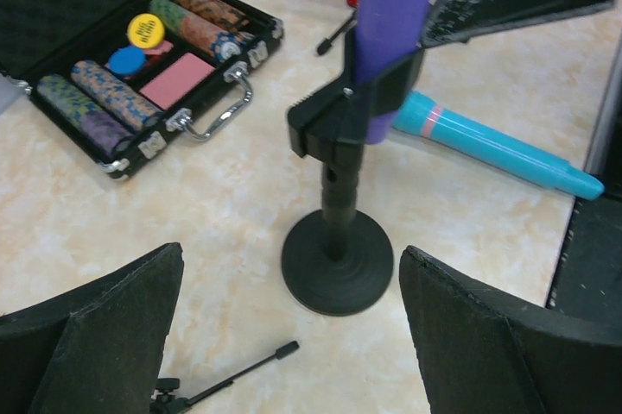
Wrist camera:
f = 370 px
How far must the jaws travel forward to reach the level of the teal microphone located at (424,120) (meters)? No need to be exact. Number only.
0.25
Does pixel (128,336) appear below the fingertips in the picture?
yes
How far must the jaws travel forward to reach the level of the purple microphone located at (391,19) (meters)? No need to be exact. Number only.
0.09
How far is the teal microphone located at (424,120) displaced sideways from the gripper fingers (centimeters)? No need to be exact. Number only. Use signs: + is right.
+15
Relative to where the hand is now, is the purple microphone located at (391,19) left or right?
right
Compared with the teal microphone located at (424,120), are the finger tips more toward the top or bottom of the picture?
bottom
